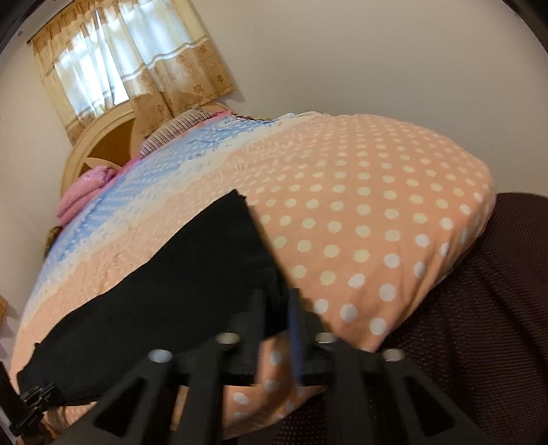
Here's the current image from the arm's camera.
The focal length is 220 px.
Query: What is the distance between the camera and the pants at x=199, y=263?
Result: 170 mm
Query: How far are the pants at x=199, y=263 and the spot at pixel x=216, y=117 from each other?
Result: 1396 mm
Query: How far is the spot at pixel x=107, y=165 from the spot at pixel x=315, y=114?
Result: 1752 mm
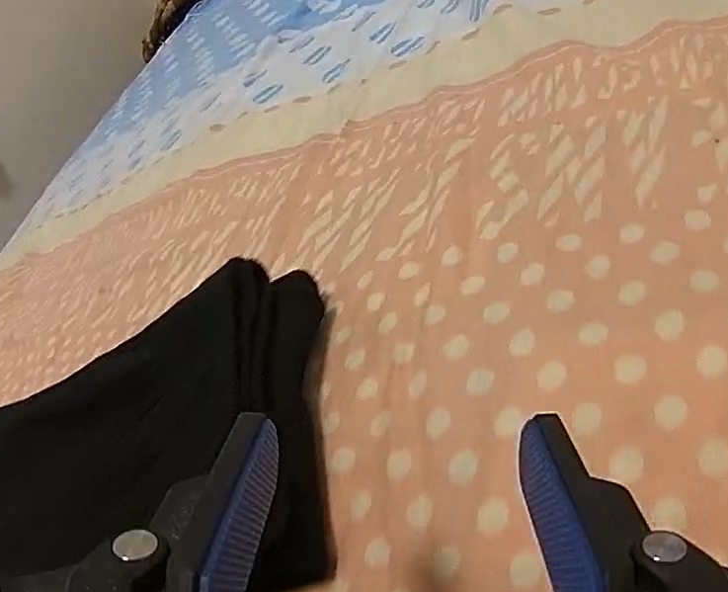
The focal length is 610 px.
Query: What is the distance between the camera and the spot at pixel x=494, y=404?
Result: 185 mm
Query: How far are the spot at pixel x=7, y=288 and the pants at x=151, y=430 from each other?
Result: 548 mm
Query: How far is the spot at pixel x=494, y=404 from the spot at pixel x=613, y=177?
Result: 108 mm
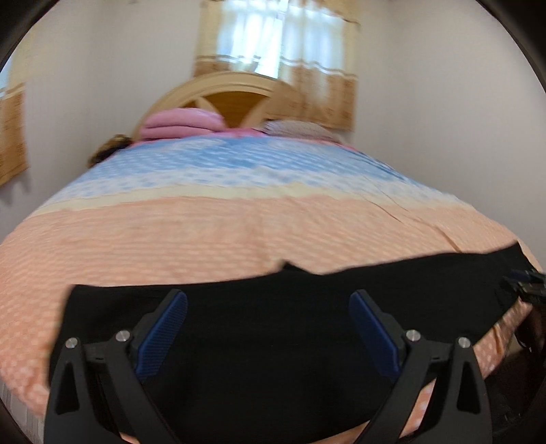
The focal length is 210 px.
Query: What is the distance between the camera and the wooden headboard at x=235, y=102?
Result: 1525 mm
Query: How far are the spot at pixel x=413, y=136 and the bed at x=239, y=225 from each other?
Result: 2017 mm
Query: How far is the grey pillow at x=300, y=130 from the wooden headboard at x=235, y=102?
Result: 615 mm
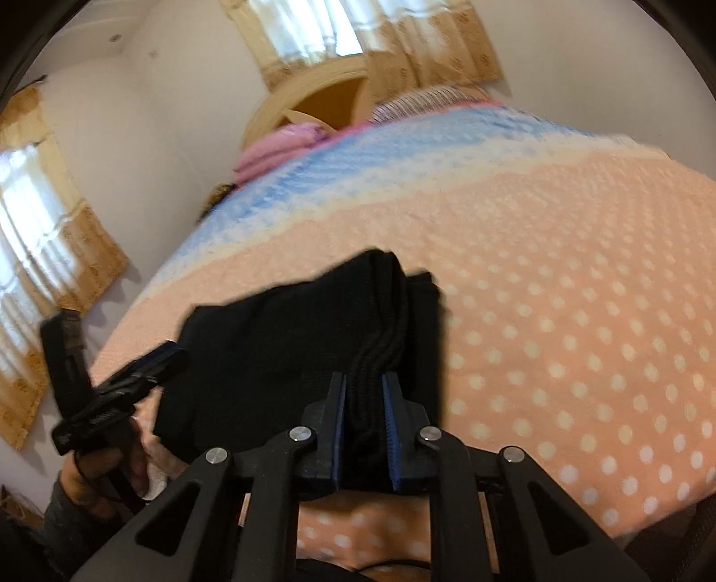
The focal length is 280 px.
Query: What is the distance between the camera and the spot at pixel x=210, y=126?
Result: 1604 mm
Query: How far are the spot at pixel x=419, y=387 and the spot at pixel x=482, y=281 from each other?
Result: 97 mm
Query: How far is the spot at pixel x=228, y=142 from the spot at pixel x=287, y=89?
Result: 656 mm
